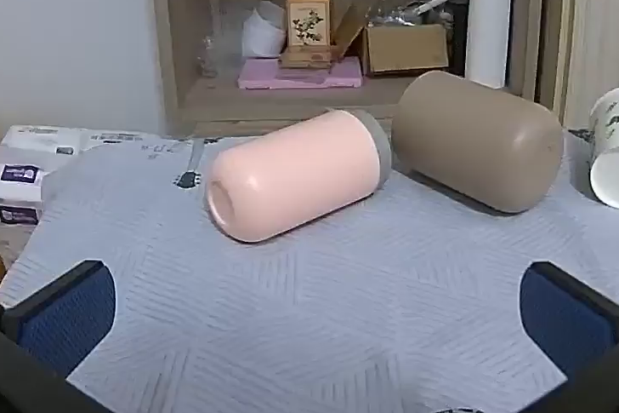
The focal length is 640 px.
> Length of the tan bottle near (489, 144)?
It's about 12.0 centimetres long.
> What gripper opening do I need for the pink bottle near (324, 163)?
I'd put it at 5.9 centimetres.
> What size is the pink bottle near (324, 163) along its longest edge?
About 12.5 centimetres, I think.
